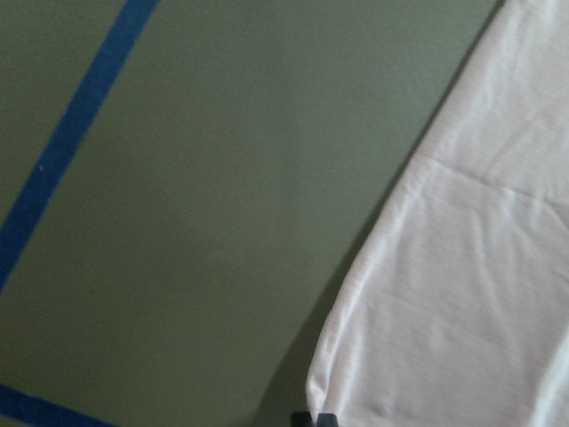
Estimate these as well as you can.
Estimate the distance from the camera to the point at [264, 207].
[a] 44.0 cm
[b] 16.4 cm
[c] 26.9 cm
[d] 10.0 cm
b
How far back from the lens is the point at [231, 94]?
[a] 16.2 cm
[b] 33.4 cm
a
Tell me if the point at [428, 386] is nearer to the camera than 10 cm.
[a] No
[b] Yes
a
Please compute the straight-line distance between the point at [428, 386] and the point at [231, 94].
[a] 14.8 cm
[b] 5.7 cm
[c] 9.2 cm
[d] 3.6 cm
a
